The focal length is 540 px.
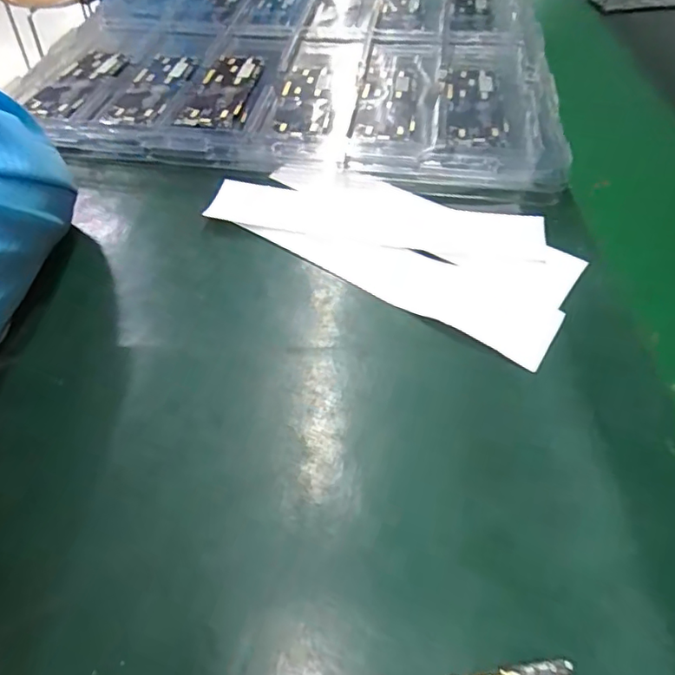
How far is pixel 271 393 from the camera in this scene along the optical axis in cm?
27.5

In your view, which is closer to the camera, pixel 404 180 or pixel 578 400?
pixel 578 400

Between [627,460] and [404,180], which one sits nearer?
[627,460]

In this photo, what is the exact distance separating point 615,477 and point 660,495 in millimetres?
18

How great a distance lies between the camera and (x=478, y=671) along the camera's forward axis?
0.207 meters

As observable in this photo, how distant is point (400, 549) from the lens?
0.764 ft

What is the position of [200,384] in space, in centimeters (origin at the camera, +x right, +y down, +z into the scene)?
(-7.2, 2.4, 28.3)

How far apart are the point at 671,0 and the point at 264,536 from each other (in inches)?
29.12

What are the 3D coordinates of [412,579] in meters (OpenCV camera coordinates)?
(0.029, 0.095, 0.226)

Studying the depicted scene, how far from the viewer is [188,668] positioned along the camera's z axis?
204mm

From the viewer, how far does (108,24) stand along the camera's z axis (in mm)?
498

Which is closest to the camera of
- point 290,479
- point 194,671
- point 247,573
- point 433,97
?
point 194,671

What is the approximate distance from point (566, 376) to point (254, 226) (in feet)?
0.677

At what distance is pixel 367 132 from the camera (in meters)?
0.405

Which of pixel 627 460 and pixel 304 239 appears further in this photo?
pixel 304 239

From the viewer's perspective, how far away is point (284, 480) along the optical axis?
0.249 meters

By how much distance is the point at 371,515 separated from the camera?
0.792 ft

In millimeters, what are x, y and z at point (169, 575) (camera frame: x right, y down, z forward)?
(-67, 94, 222)

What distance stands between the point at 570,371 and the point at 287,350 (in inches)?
5.74

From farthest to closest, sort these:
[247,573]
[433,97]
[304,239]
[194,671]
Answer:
[433,97] > [304,239] > [247,573] > [194,671]

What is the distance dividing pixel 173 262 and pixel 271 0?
1.285 ft

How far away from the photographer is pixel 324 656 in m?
0.207

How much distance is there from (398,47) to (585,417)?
0.379m
